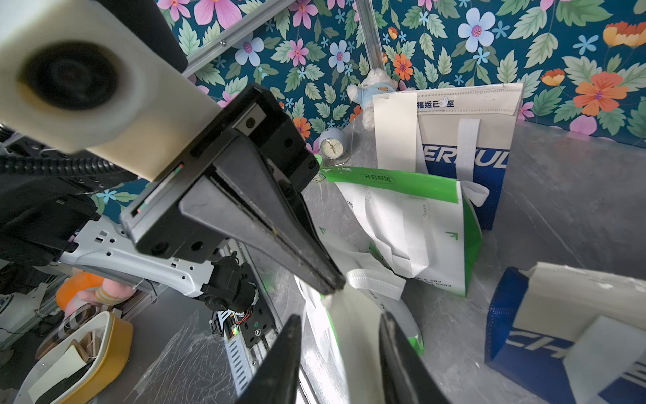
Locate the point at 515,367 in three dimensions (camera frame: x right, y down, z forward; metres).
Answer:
(0.200, 0.177, 0.250)

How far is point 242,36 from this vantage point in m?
0.576

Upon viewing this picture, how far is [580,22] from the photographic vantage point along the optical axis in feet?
1.264

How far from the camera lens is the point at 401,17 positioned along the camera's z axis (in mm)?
633

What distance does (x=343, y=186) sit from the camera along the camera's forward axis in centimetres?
33.1

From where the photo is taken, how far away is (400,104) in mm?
344

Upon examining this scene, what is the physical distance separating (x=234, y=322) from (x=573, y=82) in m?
0.859

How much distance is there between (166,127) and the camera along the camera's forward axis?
10.8 centimetres

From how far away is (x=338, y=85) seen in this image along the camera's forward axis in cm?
80.1

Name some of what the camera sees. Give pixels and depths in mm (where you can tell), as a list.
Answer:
- receipt (357,335)
- standing blue-and-white bag (464,147): 330 mm

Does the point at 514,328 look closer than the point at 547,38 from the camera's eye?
Yes

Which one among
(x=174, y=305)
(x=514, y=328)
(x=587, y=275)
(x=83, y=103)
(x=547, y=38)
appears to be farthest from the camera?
(x=174, y=305)

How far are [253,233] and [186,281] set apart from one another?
399 millimetres

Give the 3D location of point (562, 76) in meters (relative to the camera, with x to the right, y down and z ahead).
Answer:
(0.458, -0.224, 0.452)

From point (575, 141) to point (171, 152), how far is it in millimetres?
696

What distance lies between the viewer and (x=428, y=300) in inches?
16.30

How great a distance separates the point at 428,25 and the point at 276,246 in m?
0.713

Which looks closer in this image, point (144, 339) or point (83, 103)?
point (83, 103)
